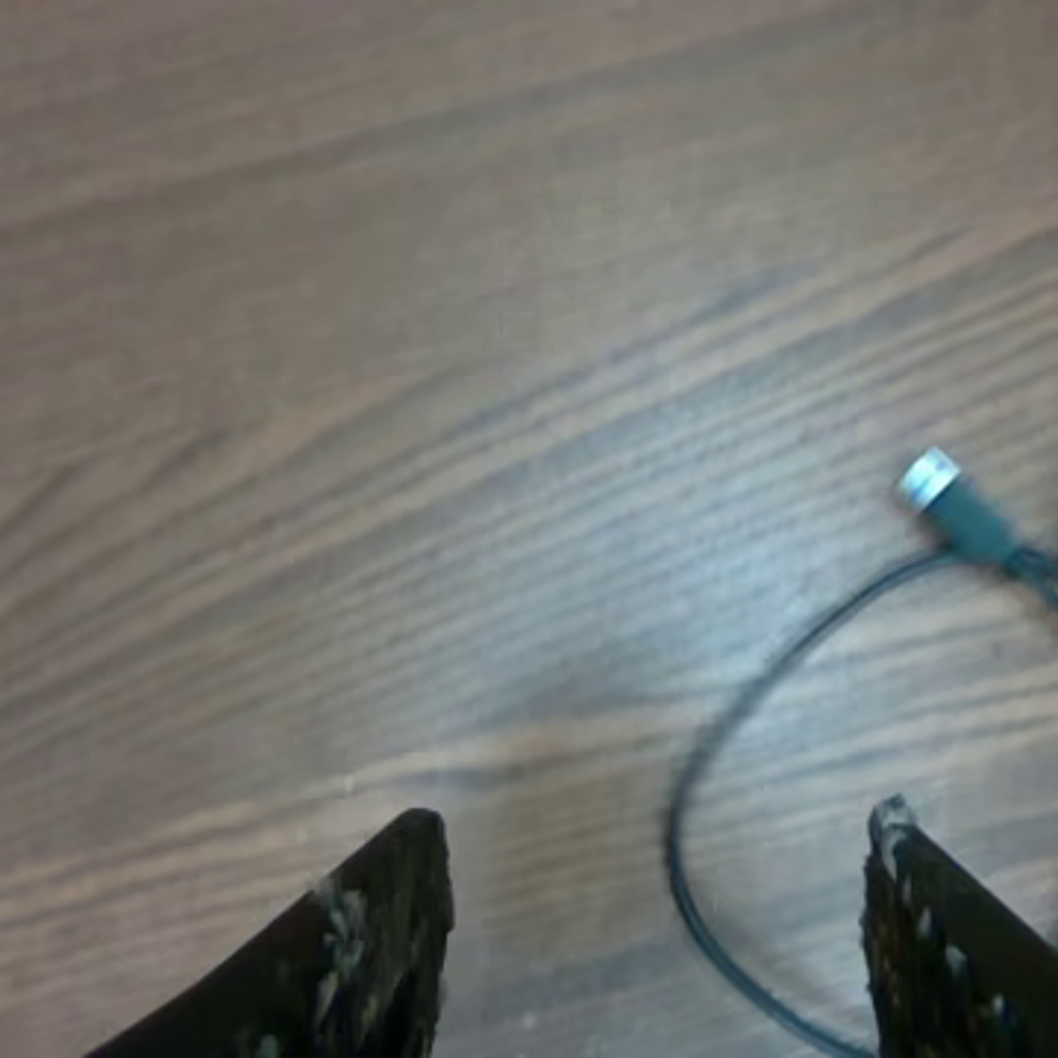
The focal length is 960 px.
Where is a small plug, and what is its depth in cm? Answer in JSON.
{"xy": [936, 486], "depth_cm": 30.8}
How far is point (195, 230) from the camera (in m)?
0.326
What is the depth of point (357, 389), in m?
0.317
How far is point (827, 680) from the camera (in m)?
0.301
